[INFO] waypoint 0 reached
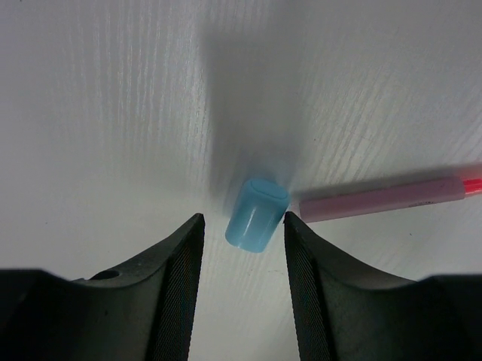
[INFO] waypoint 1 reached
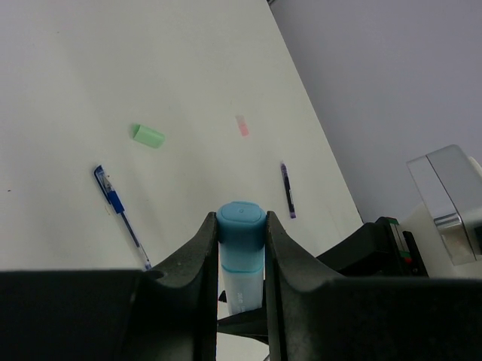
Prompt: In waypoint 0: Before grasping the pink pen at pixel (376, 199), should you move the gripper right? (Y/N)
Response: Y.

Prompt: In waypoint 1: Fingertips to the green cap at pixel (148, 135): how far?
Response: 31.2 centimeters.

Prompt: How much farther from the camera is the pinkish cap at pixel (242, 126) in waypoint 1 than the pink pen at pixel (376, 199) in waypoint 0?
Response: 43.2 centimeters.

